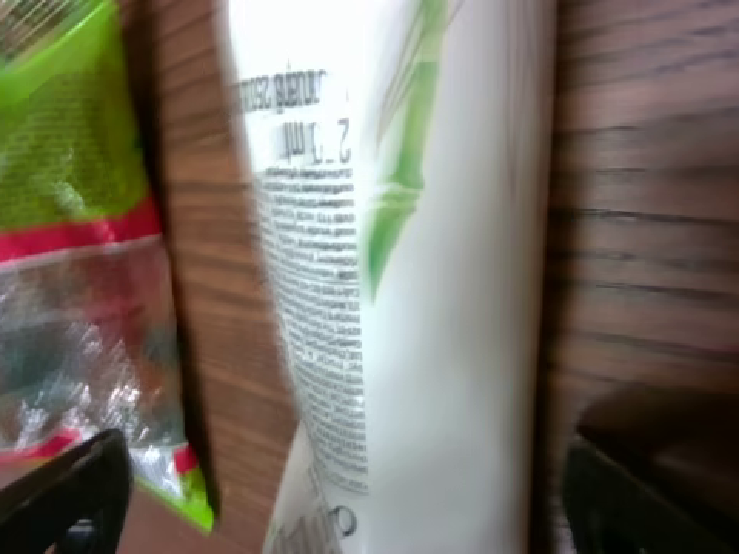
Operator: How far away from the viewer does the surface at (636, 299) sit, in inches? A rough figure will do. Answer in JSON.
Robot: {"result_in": 3}
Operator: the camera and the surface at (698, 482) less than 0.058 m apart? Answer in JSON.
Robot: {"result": false}
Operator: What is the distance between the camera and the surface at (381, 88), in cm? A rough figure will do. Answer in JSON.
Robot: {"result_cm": 7}
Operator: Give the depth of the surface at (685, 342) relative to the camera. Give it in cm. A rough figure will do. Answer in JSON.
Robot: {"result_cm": 9}
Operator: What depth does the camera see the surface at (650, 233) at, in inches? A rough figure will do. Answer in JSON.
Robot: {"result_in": 3}
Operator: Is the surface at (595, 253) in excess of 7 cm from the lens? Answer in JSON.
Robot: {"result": true}
